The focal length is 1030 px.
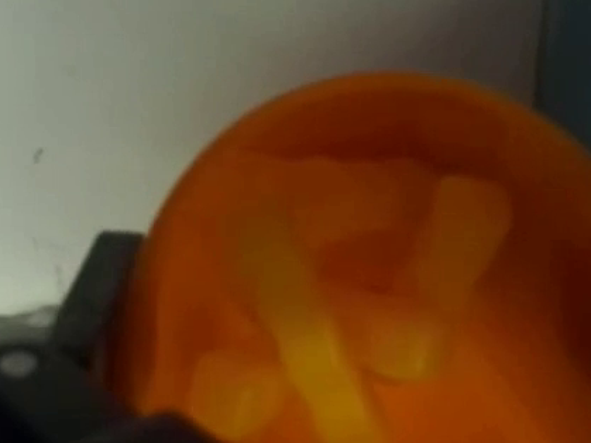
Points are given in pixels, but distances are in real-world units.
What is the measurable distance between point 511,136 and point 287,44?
7.1cm

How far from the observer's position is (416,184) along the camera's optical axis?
153 millimetres

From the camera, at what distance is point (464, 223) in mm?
150

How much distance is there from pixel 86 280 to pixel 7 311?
0.088 meters

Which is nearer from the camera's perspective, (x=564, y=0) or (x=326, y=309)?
(x=326, y=309)

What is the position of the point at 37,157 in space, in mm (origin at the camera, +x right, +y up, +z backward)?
(-55, 14, -215)

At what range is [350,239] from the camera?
151 mm

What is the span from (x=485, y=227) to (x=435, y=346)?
0.018 m

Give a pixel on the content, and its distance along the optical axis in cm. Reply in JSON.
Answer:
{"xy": [316, 361], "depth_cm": 14.6}

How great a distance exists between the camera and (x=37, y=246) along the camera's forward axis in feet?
0.721

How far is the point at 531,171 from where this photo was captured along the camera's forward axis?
0.151m

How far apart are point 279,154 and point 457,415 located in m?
0.044

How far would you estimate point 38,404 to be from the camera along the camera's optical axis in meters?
0.110

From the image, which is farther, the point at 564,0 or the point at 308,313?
the point at 564,0

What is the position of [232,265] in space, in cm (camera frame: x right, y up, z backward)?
(-0.9, -0.6, -14.8)

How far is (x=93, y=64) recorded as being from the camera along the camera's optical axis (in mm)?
210

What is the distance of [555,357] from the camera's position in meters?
0.149
